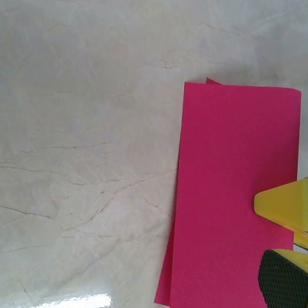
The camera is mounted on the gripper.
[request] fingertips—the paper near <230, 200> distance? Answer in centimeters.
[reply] Looks like 15.5 cm.
